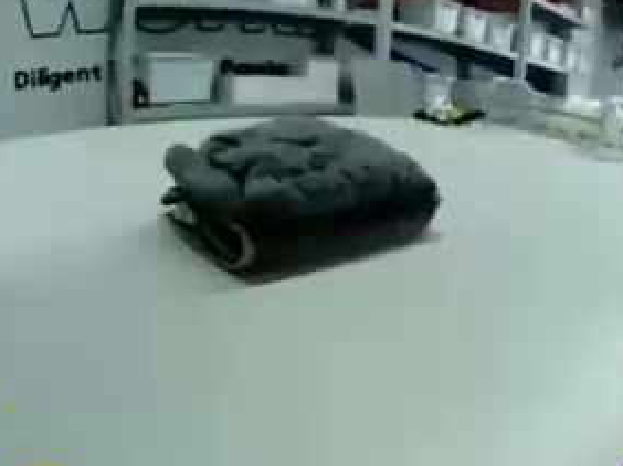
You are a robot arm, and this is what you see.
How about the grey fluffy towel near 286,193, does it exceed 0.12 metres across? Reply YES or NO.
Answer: YES
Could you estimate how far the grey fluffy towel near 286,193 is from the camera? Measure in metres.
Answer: 0.28 metres
